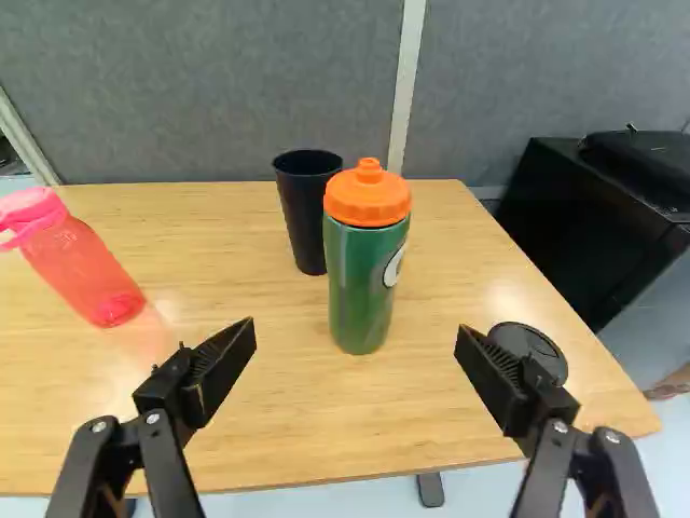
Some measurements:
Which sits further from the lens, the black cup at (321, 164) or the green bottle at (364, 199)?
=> The black cup
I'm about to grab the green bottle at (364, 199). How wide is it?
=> 6.4 cm
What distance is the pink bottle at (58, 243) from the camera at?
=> 24.4 cm
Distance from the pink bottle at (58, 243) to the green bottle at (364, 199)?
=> 30.5 cm
